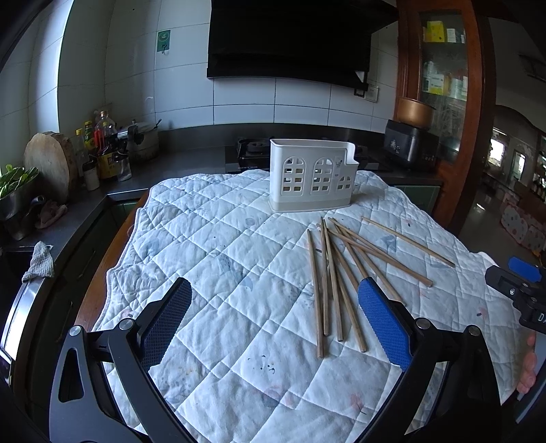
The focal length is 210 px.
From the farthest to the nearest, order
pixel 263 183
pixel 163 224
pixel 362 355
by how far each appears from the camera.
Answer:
pixel 263 183, pixel 163 224, pixel 362 355

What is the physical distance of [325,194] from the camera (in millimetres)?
445

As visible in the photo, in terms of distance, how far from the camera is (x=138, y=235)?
1.156 ft

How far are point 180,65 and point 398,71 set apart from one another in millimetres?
1368

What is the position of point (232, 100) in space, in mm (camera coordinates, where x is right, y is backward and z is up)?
(-224, -965, 636)

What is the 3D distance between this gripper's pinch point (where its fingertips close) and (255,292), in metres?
0.149

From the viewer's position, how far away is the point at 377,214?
453 millimetres

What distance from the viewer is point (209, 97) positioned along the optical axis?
0.928m

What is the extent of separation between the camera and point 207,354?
7.27 inches

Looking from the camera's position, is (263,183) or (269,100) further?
(269,100)

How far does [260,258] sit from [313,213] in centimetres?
17.7

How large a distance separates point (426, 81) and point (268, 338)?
155.4cm

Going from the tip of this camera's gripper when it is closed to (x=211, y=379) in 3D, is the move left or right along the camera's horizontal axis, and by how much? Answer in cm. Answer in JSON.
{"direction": "left", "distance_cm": 6.4}

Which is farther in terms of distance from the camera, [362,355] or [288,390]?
[362,355]

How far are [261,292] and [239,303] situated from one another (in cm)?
3.4

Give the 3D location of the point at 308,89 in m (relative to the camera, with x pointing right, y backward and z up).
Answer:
(0.187, -1.008, 0.734)

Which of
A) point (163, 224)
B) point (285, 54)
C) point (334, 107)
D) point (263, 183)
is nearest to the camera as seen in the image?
point (163, 224)

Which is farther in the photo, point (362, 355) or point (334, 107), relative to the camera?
point (334, 107)

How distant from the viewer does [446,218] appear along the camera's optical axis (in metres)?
0.912

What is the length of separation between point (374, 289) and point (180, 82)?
118.9 cm

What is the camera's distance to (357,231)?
1.299ft

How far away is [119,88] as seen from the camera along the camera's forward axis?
0.736 metres

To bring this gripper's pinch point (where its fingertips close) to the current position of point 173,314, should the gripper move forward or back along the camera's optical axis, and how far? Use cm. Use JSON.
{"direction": "back", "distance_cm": 4.6}

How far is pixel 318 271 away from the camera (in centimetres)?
30.1

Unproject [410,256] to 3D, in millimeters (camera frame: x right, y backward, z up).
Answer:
(251, -330, -67)

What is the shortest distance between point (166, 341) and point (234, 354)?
146 millimetres

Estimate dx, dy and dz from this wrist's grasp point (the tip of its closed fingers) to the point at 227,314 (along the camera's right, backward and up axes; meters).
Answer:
(-0.058, -0.102, -0.079)
